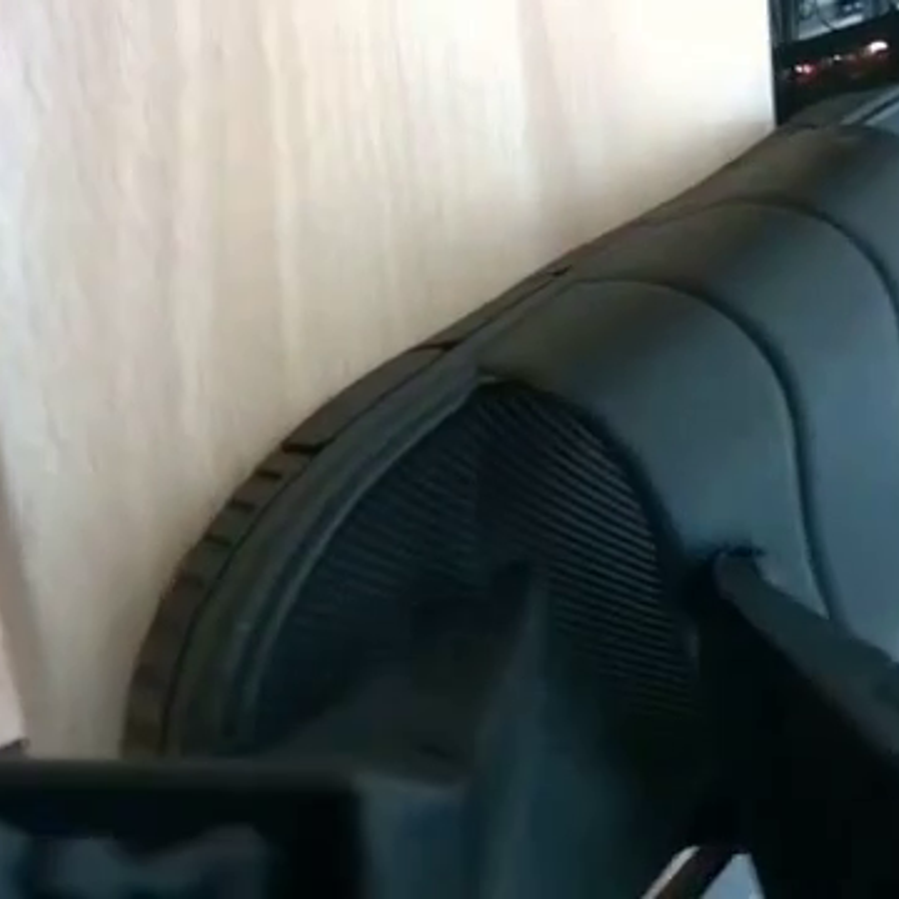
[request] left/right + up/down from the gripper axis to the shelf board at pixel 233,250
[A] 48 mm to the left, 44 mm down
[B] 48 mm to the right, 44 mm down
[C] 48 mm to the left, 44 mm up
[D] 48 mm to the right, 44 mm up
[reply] C
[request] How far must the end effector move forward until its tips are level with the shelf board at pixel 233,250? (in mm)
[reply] 6 mm
